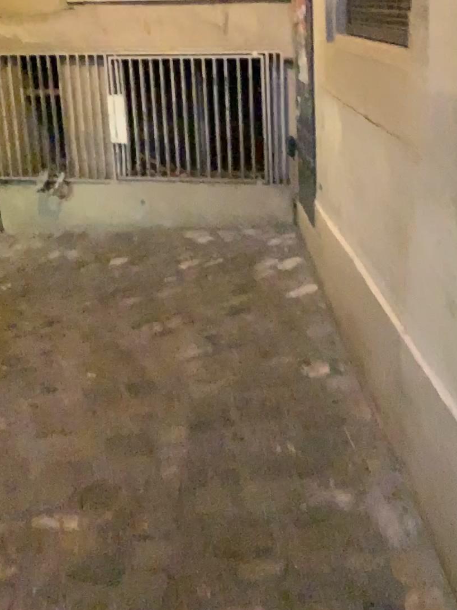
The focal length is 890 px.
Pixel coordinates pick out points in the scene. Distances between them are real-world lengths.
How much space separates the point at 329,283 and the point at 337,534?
42.0 inches

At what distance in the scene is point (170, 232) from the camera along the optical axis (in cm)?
412

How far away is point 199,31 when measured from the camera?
3.94 m

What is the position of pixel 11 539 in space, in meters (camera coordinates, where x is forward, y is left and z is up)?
(2.01, 0.47, -0.50)

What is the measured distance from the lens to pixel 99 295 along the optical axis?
3441 millimetres

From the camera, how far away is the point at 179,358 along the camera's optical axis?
283 centimetres

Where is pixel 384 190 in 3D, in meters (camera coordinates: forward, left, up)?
(2.11, -0.37, 0.27)

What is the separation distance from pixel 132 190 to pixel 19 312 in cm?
123

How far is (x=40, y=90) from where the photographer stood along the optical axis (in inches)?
171

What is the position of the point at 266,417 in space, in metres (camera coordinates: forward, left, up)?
(2.42, -0.10, -0.30)

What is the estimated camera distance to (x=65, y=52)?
421cm

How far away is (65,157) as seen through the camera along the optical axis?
442 centimetres

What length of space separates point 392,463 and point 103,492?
68 centimetres

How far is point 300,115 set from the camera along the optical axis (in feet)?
11.4

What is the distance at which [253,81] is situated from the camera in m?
3.99
